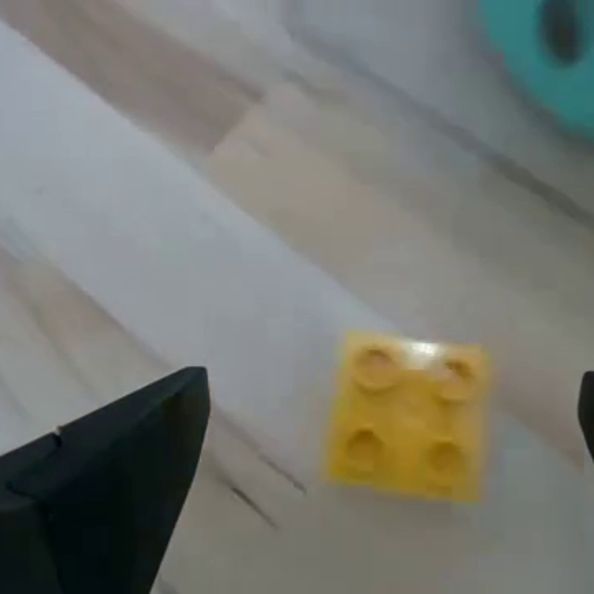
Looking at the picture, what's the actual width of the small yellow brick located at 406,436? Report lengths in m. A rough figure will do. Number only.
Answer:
0.03
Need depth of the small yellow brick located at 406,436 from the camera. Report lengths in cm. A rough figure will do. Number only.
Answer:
11
